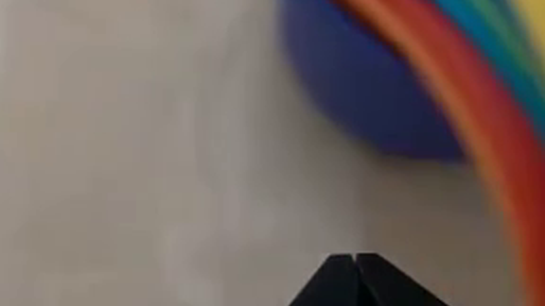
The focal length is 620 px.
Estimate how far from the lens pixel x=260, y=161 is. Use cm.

15.1

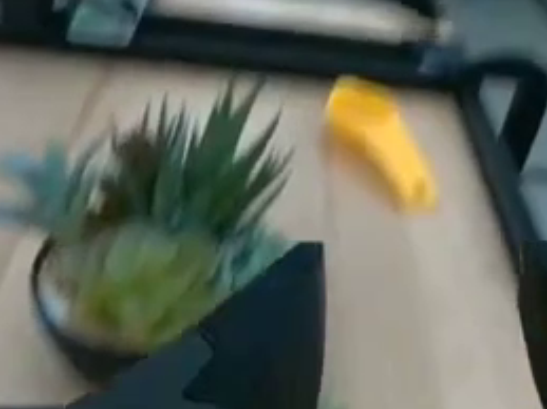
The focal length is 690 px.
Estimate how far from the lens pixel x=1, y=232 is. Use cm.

41.7

